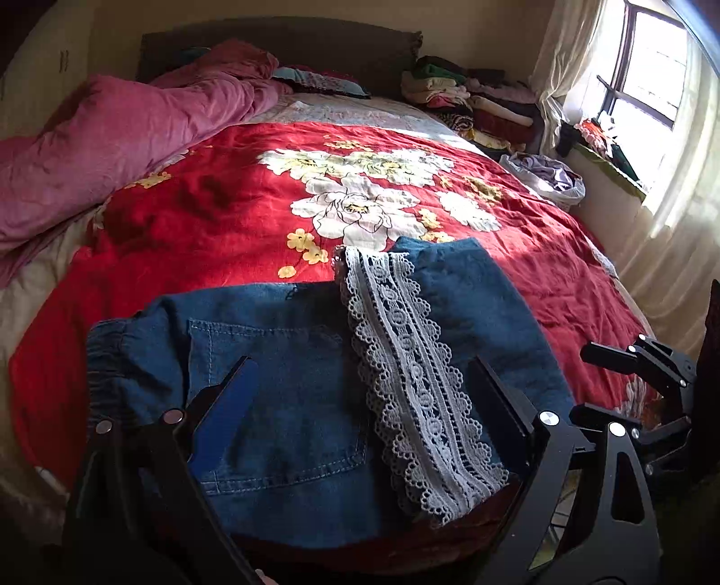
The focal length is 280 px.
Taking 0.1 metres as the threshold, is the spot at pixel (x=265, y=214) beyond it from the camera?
Yes
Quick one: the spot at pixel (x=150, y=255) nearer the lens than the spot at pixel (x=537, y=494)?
No
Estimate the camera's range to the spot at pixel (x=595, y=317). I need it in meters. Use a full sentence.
In this image, the depth of the spot at pixel (x=595, y=317) is roughly 0.277 metres.
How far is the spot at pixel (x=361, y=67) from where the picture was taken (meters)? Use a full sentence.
The distance from the camera to the spot at pixel (x=361, y=67) comes out to 1.508 metres.
